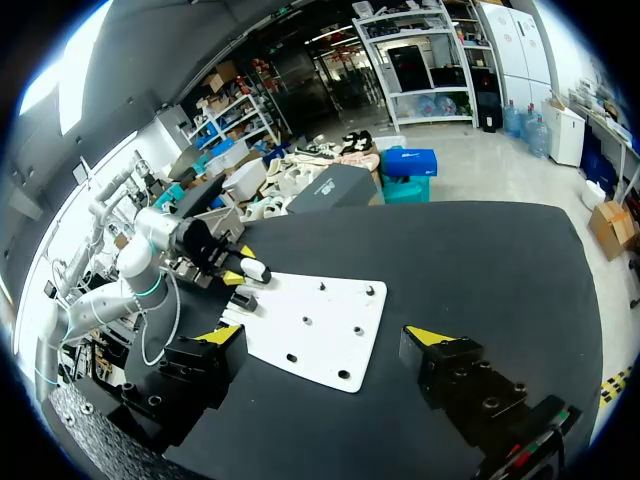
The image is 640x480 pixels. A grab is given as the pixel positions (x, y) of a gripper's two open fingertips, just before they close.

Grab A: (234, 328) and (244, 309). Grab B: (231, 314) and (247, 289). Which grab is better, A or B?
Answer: B

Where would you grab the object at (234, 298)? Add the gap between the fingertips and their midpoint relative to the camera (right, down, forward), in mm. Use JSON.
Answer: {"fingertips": [[233, 306], [263, 307]], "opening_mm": 80, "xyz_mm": [-140, 102, 357]}

